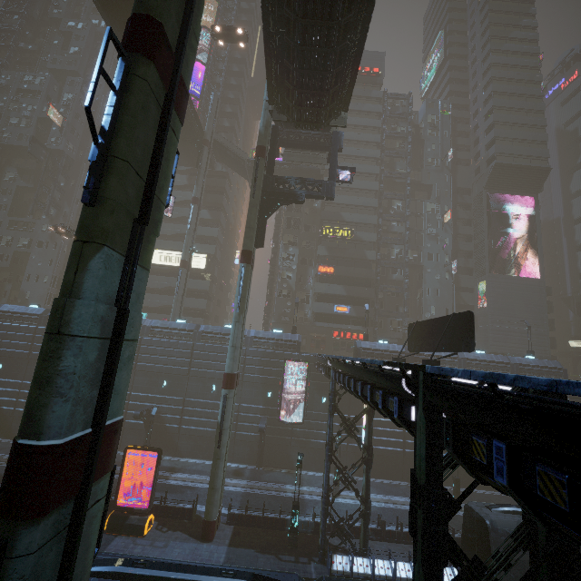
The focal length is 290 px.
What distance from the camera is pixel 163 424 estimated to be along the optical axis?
31.2 metres

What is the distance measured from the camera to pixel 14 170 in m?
52.7

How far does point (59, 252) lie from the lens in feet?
164

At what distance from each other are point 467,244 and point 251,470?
1909 inches

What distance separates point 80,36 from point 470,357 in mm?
88016

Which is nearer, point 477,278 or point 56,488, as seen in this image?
point 56,488

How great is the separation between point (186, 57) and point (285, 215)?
40279 mm

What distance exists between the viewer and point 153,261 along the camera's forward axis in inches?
1831

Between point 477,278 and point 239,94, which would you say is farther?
point 239,94

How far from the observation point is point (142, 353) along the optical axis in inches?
1284

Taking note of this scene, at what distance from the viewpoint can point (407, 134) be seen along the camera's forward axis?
168 feet

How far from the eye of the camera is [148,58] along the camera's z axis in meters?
6.45

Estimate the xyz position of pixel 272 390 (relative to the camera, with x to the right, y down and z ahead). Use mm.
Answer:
(-1958, 11093, 32125)

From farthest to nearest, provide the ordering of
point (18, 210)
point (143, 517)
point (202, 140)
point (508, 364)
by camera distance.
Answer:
point (18, 210) > point (202, 140) > point (508, 364) > point (143, 517)

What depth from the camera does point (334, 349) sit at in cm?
4569

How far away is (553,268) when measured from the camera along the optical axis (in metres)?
66.4

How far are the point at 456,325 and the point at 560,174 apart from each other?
79.6 metres

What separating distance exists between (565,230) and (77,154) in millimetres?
101403

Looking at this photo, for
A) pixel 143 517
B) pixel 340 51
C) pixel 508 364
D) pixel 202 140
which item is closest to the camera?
pixel 340 51

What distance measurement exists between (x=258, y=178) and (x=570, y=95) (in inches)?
3450

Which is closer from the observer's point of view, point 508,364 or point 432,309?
point 508,364

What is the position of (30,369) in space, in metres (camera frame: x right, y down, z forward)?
(-28.90, 8.83, 32.28)

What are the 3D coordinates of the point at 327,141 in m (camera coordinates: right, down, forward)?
(3.50, -14.23, 27.67)
